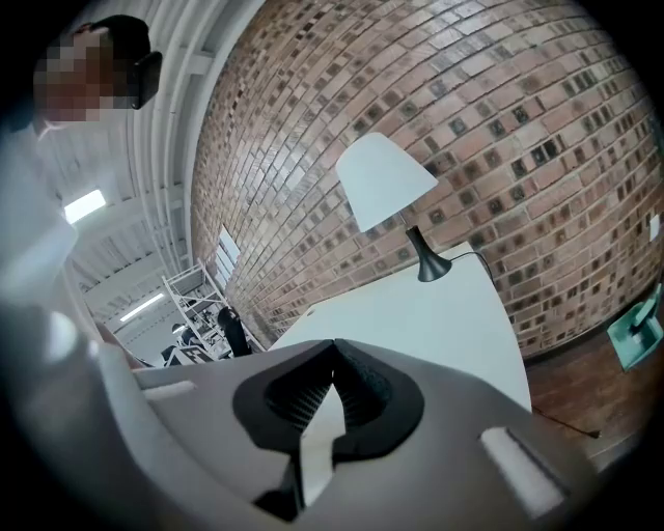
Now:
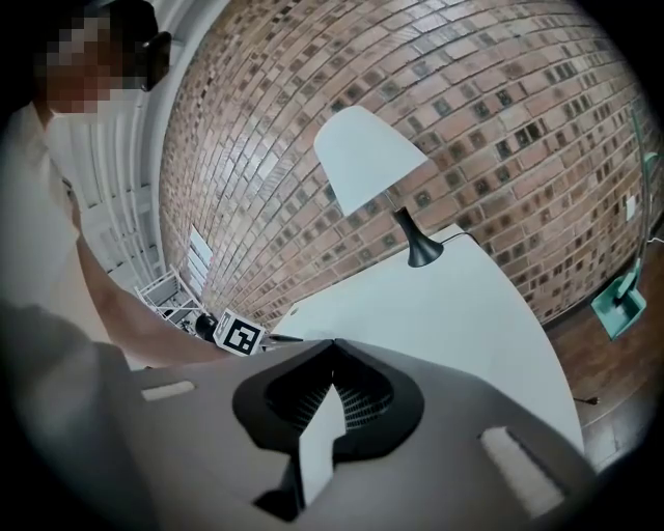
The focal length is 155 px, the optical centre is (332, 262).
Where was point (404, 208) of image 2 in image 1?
[415, 227]
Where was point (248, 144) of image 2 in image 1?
[277, 157]
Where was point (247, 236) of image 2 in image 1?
[273, 240]
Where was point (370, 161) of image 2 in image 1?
[383, 187]
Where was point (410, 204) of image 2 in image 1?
[424, 222]
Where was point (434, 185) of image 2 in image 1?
[448, 203]
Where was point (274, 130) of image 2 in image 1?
[301, 145]
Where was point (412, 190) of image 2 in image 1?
[427, 208]
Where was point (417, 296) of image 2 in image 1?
[419, 309]
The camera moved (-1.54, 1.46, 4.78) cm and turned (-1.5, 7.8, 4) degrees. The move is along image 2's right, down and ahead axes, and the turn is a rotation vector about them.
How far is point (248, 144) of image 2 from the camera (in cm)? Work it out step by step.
Same point in image 1: (277, 157)
Lens distortion: too large to triangulate
Depth ~ 49.1 cm
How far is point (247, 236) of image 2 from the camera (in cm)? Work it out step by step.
Same point in image 1: (273, 240)
Lens distortion: too large to triangulate
Depth ~ 73.8 cm
